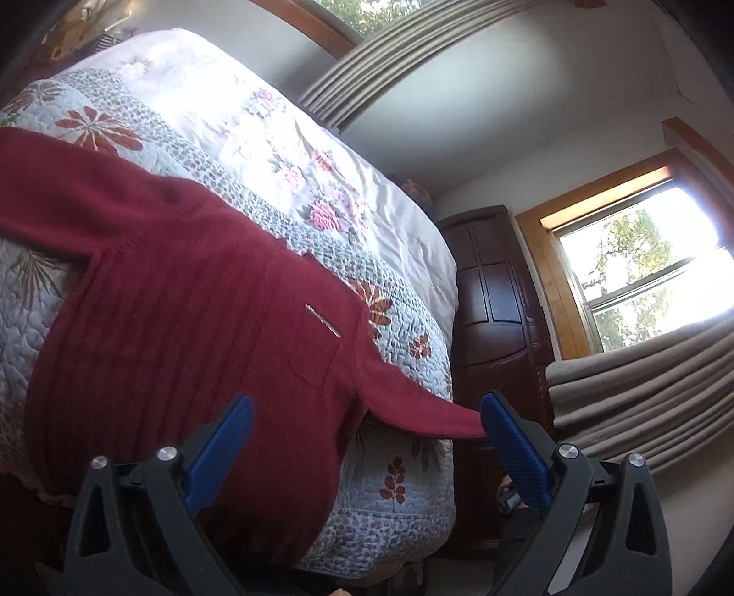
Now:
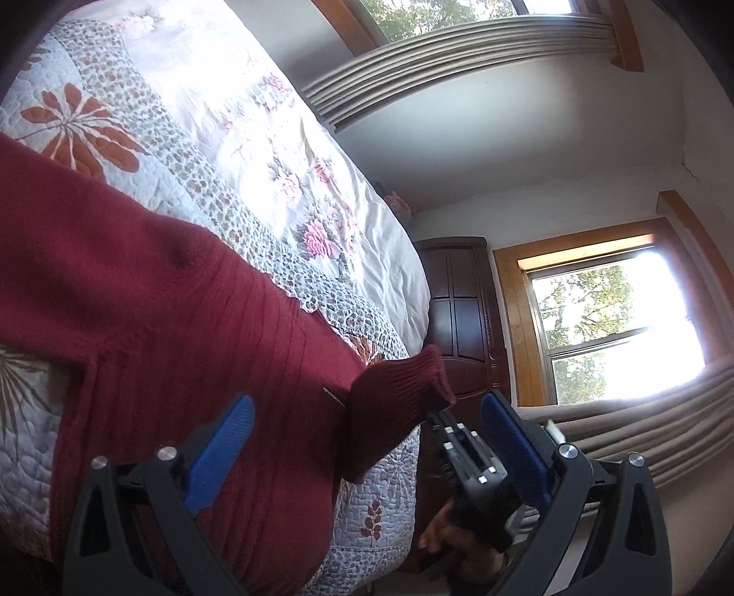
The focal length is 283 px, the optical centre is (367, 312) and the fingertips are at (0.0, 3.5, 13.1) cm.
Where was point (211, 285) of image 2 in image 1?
[195, 213]
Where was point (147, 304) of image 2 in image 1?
[142, 223]
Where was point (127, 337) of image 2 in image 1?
[125, 242]
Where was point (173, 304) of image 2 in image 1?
[164, 223]
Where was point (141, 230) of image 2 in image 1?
[142, 182]
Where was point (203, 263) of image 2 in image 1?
[189, 199]
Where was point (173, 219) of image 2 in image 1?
[168, 176]
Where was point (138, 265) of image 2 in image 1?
[138, 201]
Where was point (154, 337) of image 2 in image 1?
[147, 243]
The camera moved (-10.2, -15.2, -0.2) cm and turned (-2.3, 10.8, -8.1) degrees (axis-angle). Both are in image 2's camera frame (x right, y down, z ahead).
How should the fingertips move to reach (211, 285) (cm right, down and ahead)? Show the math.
Same point in image 1: (195, 213)
Lens distortion: too large to triangulate
Depth: about 25.9 cm
Right of the camera: about -16.1 cm
Down from the camera: about -2.8 cm
From the fingertips = (right, down, depth) - fingertips = (-16.1, -2.8, 25.9) - (0.0, 3.5, 13.1) = (-16.1, -6.3, 12.8) cm
Between the fingers? no
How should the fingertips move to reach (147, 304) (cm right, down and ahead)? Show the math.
Same point in image 1: (142, 223)
Lens distortion: too large to triangulate
Depth: about 19.6 cm
Right of the camera: about -19.7 cm
Down from the camera: about -0.8 cm
From the fingertips = (right, down, depth) - fingertips = (-19.7, -0.8, 19.6) - (0.0, 3.5, 13.1) = (-19.7, -4.3, 6.5) cm
Between the fingers? no
